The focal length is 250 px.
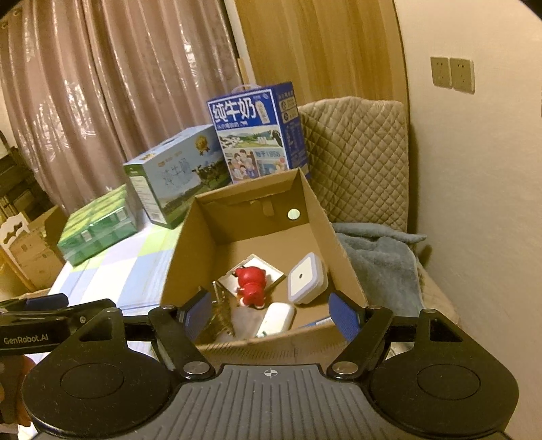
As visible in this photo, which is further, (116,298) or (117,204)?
(117,204)

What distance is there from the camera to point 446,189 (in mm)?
653

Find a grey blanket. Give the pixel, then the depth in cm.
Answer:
[379, 257], 69.6 cm

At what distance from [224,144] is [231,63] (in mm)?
918

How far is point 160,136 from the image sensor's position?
1.437 meters

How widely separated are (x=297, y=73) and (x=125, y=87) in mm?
1223

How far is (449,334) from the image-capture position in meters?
0.066

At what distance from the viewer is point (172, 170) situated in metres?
0.616

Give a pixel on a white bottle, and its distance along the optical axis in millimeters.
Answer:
(276, 320), 347 millimeters

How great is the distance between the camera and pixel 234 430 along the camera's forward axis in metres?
0.037

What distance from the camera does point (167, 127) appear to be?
4.662ft

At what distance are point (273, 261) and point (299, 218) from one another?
0.114 m

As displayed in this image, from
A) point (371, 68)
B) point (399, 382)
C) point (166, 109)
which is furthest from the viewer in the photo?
point (166, 109)

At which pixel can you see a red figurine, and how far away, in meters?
(251,286), 0.383 meters

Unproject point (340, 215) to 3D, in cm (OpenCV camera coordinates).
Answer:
(23.0, -5.9, 81.7)

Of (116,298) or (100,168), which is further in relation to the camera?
(100,168)

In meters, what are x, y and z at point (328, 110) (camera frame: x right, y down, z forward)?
(0.165, -0.355, 0.658)

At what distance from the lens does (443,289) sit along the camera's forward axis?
0.771 m

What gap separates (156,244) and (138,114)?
1.142 m

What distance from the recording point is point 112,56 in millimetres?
1050
